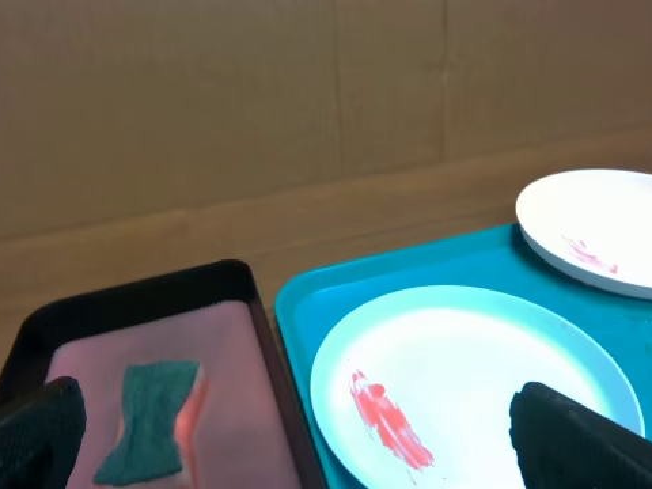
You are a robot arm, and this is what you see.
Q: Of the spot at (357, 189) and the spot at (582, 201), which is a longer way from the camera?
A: the spot at (357, 189)
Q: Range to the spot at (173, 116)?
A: around 54.7 centimeters
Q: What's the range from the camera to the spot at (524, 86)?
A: around 62.6 centimeters
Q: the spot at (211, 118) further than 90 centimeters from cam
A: no
